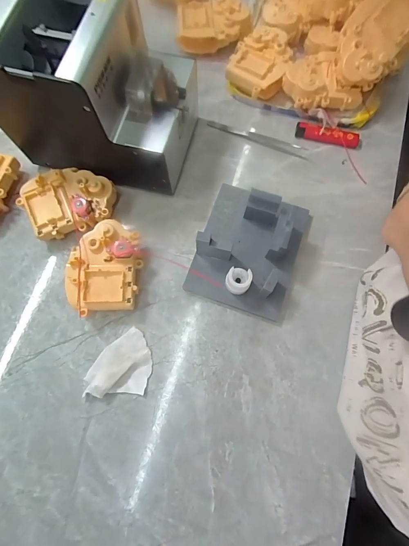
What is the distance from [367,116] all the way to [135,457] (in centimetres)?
47.8

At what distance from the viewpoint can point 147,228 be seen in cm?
35.4

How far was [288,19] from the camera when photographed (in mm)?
386

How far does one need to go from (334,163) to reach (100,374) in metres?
0.372

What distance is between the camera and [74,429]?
0.292 meters

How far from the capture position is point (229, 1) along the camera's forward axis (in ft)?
1.283

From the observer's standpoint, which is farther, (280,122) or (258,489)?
(280,122)

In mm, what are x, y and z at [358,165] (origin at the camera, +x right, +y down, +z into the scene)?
(196, -136, 371)

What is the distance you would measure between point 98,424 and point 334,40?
0.529m

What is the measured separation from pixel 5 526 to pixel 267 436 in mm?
257

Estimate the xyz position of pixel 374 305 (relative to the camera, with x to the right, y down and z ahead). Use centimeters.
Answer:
(15.6, 2.9, 26.8)

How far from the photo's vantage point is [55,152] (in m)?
0.345

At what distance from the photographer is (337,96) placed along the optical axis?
1.184 ft

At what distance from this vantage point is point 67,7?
0.953 ft

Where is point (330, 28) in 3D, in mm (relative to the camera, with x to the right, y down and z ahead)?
(161, -312, 374)

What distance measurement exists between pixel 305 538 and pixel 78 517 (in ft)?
0.682

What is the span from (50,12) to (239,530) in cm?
52.5

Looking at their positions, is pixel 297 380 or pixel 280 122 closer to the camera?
pixel 297 380

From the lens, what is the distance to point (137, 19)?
28.0cm

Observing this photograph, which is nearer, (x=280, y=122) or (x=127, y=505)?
(x=127, y=505)

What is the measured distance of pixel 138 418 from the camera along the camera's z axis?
0.293m
